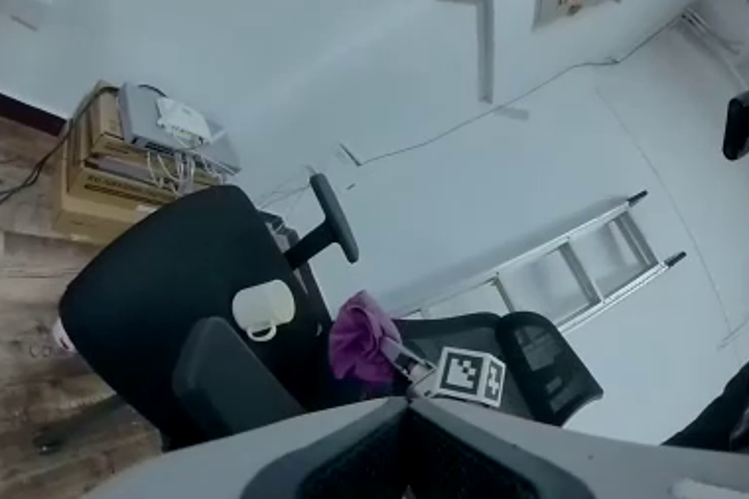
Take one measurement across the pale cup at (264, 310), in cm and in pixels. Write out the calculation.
True size: about 9.7 cm
Endpoints: (256, 286), (273, 337)
Apparent size = sqrt((273 - 256)^2 + (337 - 286)^2) = 54 px
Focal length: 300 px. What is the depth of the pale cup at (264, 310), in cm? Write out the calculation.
Depth = focal length * true size / apparent size = 300 * 9.7 / 54 = 53.9 cm
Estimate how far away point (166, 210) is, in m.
0.446
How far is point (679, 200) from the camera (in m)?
1.271
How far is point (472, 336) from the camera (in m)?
0.816
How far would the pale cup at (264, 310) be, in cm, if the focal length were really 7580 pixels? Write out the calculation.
Depth = focal length * true size / apparent size = 7580 * 9.7 / 54 = 1361.6 cm
